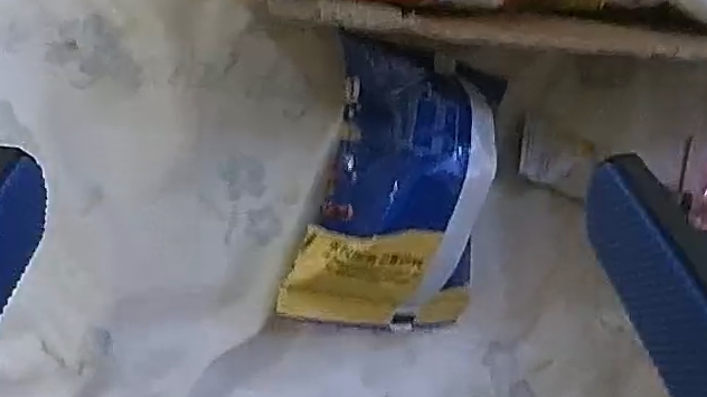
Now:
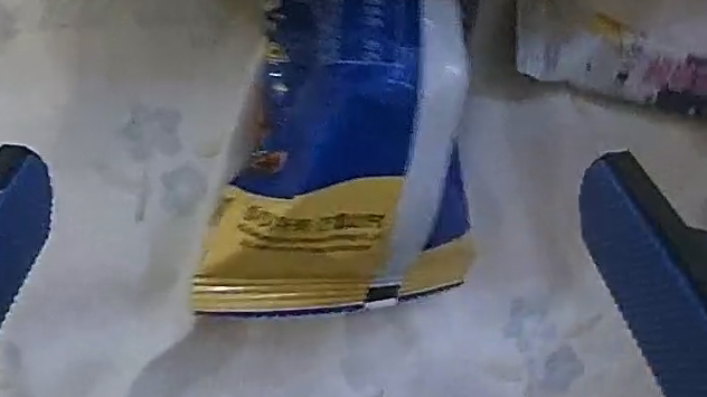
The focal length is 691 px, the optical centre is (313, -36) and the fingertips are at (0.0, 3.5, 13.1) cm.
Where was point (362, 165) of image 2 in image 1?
[417, 222]
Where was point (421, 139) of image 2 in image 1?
[458, 209]
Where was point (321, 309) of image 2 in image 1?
[360, 324]
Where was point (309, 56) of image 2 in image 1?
[385, 140]
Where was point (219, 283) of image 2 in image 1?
[298, 295]
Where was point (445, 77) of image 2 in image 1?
[480, 169]
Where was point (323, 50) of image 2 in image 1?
[399, 138]
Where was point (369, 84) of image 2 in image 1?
[434, 167]
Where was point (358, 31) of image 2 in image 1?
[428, 128]
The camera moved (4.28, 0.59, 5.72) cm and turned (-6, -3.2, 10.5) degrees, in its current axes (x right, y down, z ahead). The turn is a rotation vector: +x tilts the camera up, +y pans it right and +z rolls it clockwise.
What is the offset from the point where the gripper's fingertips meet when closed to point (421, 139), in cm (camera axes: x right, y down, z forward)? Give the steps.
Same point in image 1: (458, 209)
Lens distortion: too large to triangulate
Estimated depth ~ 14.1 cm
Right of the camera ~ 2.3 cm
Down from the camera ~ 3.7 cm
Offset = (right, down, depth) - fingertips = (2.3, 3.7, 14.1) - (0.0, 3.5, 13.1) = (2.3, 0.2, 1.0) cm
If I closed now, would that point be between the fingertips? maybe
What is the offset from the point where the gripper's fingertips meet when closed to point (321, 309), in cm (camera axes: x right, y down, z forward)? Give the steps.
Same point in image 1: (360, 324)
Lens distortion: too large to triangulate
Estimated depth ~ 14.6 cm
Right of the camera ~ 0.2 cm
Down from the camera ~ 8.0 cm
Offset = (right, down, depth) - fingertips = (0.2, 8.0, 14.6) - (0.0, 3.5, 13.1) = (0.2, 4.5, 1.5) cm
If I closed now, would that point be between the fingertips? no
